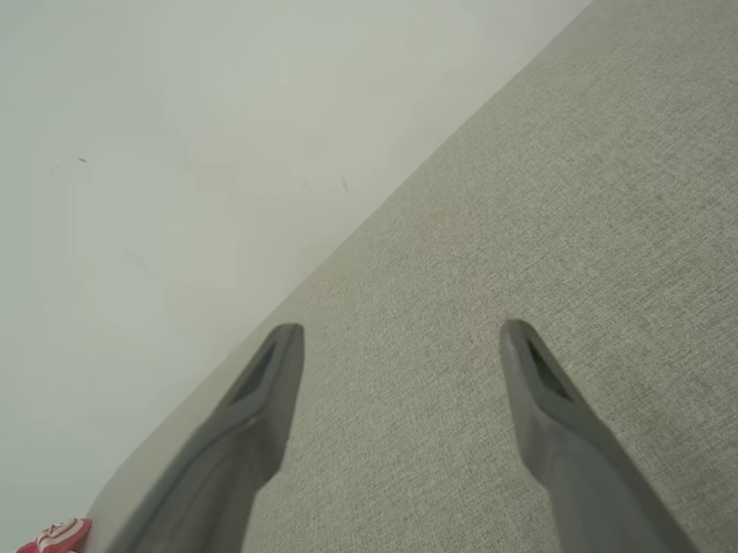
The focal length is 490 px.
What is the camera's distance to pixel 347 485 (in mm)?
245

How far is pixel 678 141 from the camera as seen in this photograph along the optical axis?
0.699 feet

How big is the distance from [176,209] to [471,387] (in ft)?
1.858

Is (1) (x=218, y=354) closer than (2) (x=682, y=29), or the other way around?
(2) (x=682, y=29)

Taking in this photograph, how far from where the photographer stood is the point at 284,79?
602 mm

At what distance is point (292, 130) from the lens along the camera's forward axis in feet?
2.064

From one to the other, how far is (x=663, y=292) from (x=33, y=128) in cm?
70.2

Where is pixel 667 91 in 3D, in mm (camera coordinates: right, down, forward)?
(150, -94, 240)

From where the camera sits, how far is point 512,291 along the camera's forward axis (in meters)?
0.236

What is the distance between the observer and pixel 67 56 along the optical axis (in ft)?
1.939

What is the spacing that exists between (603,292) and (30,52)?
660 millimetres

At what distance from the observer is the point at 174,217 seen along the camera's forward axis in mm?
685

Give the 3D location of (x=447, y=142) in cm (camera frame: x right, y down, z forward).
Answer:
(6.8, -11.5, 43.2)

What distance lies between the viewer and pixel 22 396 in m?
0.842

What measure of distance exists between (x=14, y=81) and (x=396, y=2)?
0.437m

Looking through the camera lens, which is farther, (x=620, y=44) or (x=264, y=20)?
(x=264, y=20)

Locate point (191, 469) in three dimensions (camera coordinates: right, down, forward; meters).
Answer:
(-0.027, 0.030, 0.075)

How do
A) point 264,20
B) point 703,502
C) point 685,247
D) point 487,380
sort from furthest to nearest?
1. point 264,20
2. point 487,380
3. point 685,247
4. point 703,502

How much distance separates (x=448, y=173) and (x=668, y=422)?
0.266m

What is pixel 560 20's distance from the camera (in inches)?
22.13

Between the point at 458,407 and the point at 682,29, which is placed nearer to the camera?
the point at 458,407

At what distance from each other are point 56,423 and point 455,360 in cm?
88.9

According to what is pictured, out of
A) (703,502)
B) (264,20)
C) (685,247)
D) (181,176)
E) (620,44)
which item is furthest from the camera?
(181,176)
